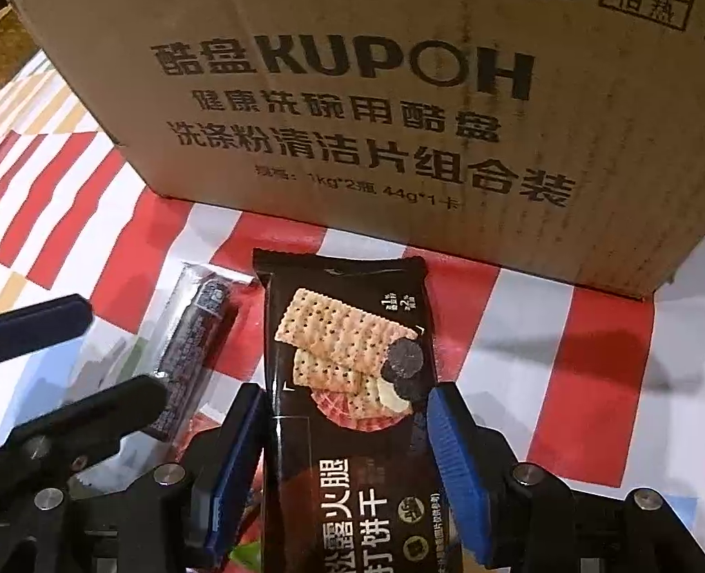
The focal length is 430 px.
**Question:** Taking depth into account, what's the distance between point column 327, row 325 and point column 73, row 216?
**Answer:** 7.7 in

**Question:** Taking depth into account, what's the distance between point column 360, row 352 and point column 538, row 448?
**Answer:** 2.7 in

**Question:** Taking depth into account, what's the distance between point column 505, row 374 and point column 588, row 117?
**Answer:** 3.5 in

**Question:** Range to point column 505, row 374?
**Answer:** 5.4 in

**Question:** Estimate how far from the lens point column 385, row 486 is.
**Answer:** 4.3 in

**Question:** Is point column 327, row 325 more remote from the camera than point column 588, row 117?
**Answer:** yep

**Question:** what is distance of point column 360, row 352 to the camera
**Answer:** 5.0 in

**Question:** Tell me: point column 538, row 448 or point column 73, row 216, which is nearer the camera?
**Answer:** point column 538, row 448

